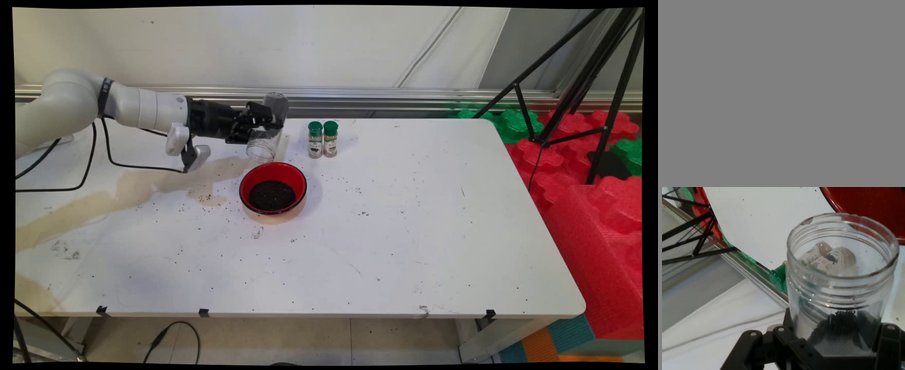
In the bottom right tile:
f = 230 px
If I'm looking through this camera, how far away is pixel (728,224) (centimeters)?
70.8 cm.

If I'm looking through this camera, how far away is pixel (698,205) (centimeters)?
87.8 cm.

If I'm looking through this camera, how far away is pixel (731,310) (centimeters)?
84.4 cm.

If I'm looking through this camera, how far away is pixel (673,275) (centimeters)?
106.6 cm.

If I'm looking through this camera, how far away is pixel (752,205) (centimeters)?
50.2 cm.

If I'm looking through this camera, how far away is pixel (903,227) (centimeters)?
18.8 cm.

